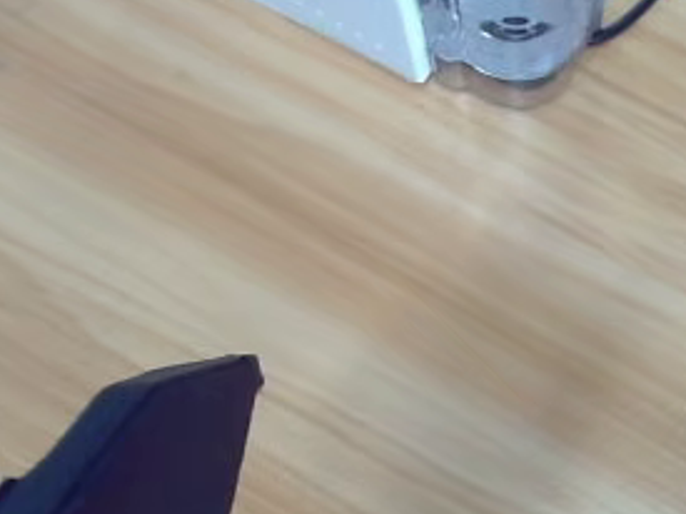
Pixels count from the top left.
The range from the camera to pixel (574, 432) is 34 cm.
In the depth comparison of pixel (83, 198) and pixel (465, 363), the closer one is pixel (465, 363).
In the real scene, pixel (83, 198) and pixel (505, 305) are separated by 22 cm, point to point.
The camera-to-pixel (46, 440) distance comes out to 40 cm.
